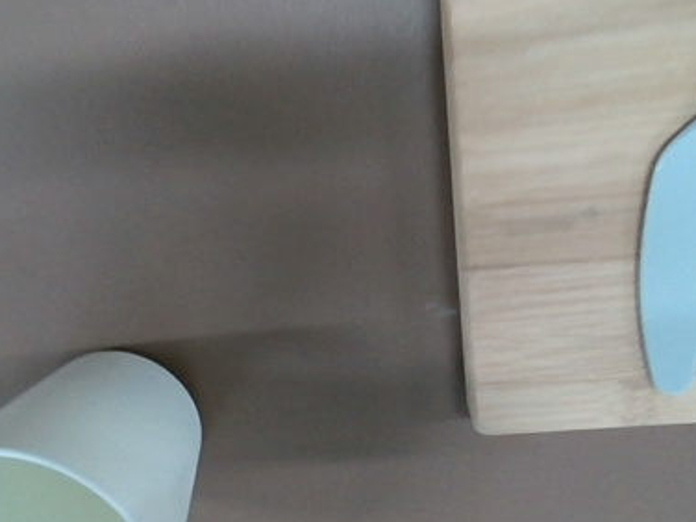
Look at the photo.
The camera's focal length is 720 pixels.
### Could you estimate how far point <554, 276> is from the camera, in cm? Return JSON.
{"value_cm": 20.8}

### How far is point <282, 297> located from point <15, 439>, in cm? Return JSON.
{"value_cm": 9.2}

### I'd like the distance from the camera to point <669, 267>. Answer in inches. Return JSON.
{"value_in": 8.1}

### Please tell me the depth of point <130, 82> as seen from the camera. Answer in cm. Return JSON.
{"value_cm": 20.9}

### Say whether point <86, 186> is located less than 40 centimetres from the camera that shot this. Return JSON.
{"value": true}

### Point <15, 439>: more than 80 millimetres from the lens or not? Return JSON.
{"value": true}

